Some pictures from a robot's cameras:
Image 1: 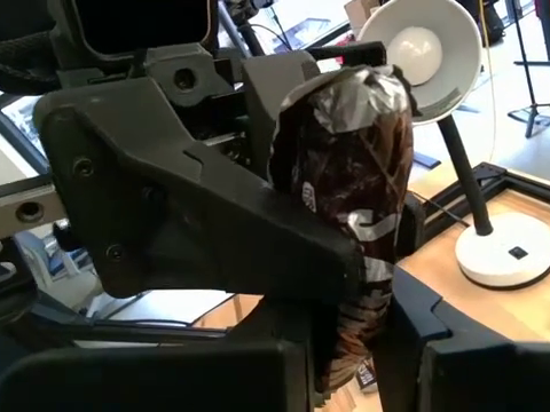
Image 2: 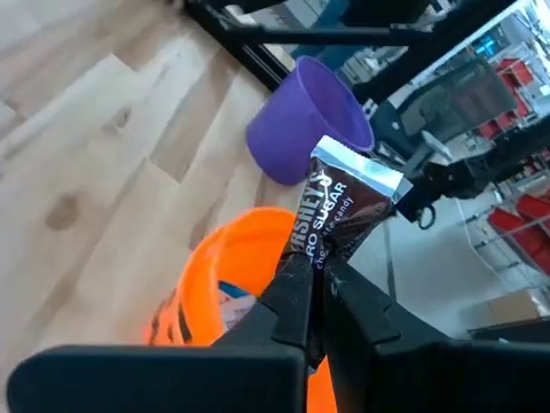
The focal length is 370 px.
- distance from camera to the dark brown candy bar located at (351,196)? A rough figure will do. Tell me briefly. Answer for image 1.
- I'd estimate 7 cm.
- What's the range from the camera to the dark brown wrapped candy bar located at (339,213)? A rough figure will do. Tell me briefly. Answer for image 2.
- The camera is 11 cm from the dark brown wrapped candy bar located at (339,213).
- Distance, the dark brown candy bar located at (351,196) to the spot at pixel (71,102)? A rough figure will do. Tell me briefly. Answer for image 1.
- Just about 7 cm.
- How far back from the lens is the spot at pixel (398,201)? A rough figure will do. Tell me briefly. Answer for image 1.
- The spot at pixel (398,201) sits about 7 cm away.
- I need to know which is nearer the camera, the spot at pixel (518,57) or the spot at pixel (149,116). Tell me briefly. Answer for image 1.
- Pretty sure it's the spot at pixel (149,116).
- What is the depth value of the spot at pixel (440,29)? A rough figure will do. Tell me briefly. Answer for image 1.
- That's 36 cm.
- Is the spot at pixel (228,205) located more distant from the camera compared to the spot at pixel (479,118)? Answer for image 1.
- no
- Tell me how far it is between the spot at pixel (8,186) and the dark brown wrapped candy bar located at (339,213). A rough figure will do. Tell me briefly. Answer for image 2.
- 26 cm
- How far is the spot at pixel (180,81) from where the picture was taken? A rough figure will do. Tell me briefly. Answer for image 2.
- The camera is 47 cm from the spot at pixel (180,81).
